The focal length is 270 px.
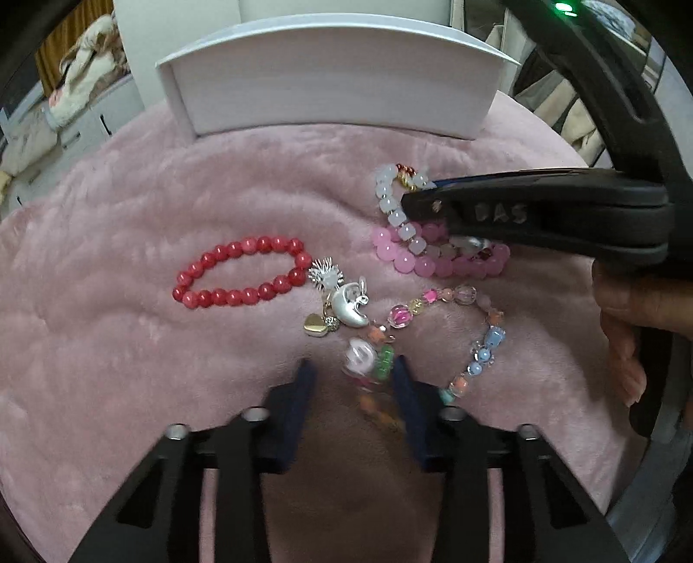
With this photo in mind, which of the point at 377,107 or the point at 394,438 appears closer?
the point at 394,438

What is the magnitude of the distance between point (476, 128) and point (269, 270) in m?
0.219

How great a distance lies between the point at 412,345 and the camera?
126mm

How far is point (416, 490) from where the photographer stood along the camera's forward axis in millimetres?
96

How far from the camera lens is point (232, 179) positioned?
15.7 cm

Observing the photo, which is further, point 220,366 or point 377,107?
point 377,107

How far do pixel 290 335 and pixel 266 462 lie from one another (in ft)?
0.235

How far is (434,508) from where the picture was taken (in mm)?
92

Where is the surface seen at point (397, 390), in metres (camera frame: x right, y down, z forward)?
(0.020, 0.037, 0.103)

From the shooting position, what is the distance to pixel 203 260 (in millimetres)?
142

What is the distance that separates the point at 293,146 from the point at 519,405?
21.3cm

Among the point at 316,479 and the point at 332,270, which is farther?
the point at 332,270

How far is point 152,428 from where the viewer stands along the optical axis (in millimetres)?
101

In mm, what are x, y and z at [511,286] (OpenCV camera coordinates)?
(97, -8, 138)

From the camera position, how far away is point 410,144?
17.9 cm

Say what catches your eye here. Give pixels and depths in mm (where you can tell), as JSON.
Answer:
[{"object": "white box", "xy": [338, 87], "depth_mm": 163}, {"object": "red bracelet", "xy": [243, 273]}, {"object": "multicolour bracelet", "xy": [485, 342]}]

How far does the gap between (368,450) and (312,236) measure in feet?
0.384

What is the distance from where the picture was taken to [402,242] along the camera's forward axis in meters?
0.152
